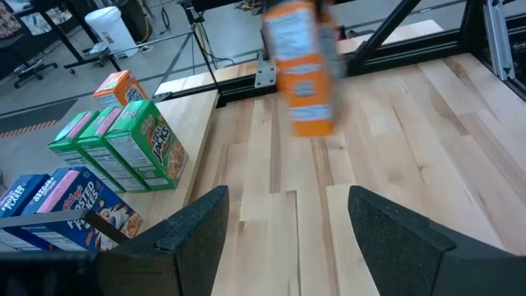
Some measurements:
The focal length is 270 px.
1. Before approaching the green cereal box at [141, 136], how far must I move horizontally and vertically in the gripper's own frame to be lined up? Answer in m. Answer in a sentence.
The sideways and vertical offset from the gripper's axis to the green cereal box at [141, 136] is 0.176 m to the left and 0.048 m down.
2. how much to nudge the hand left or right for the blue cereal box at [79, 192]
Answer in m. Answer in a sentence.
The side-to-side move that centers the gripper on the blue cereal box at [79, 192] is 0.219 m to the left.
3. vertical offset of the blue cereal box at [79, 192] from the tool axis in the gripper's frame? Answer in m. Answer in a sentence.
The up/down move of the end effector in its own frame that lines it up with the blue cereal box at [79, 192] is 0.090 m down.
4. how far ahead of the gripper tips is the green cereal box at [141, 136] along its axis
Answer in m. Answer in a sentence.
Along the tool axis, the green cereal box at [141, 136] sits beyond the tool tip by 0.242 m.
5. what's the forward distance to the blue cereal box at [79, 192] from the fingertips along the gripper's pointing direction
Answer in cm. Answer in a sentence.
The forward distance from the fingertips along the tool axis to the blue cereal box at [79, 192] is 16.4 cm.
